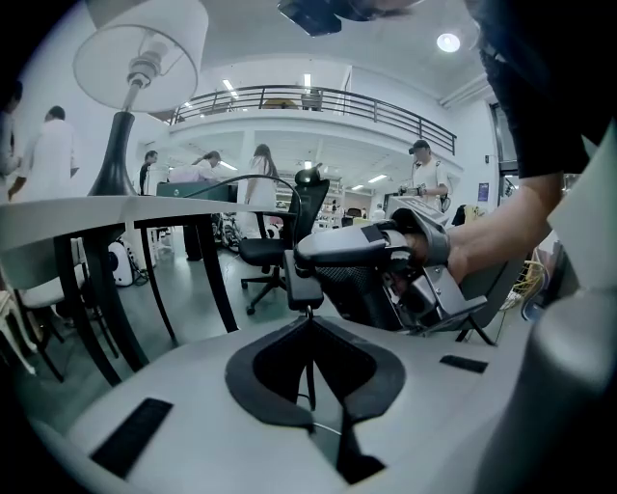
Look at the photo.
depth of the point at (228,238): 226 cm.
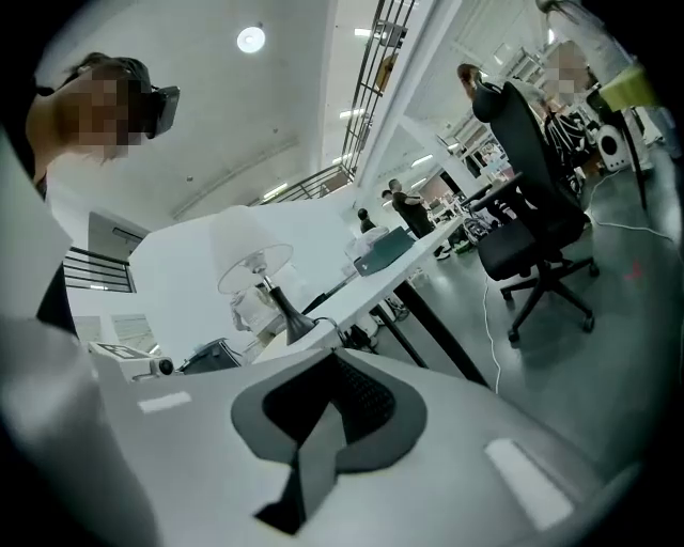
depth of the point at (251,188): 586 cm.
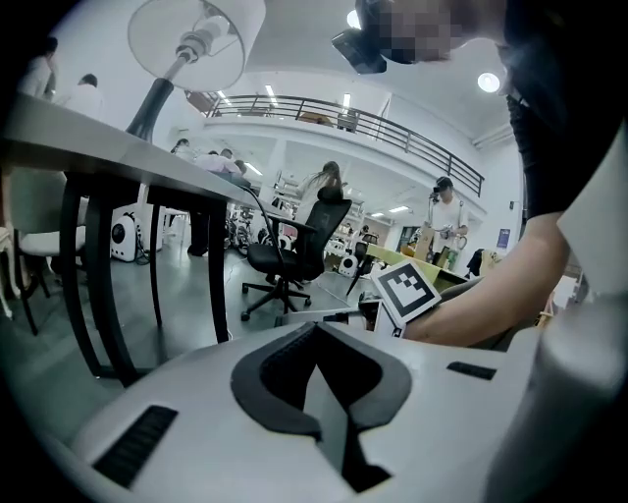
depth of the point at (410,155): 247 cm.
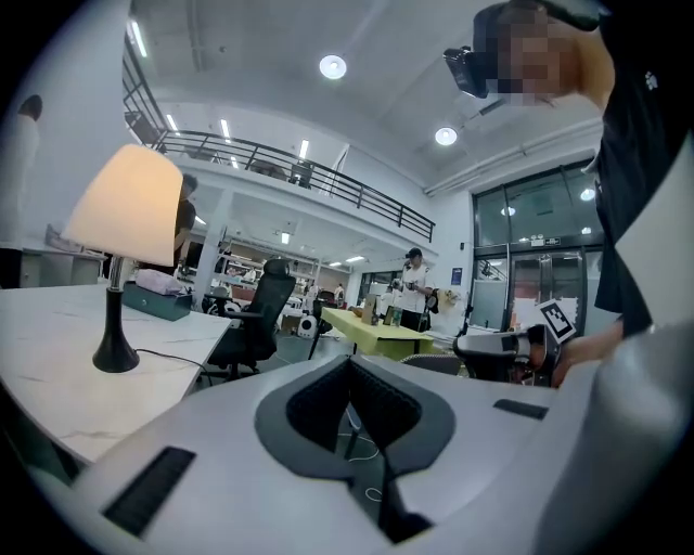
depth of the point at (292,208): 297 cm.
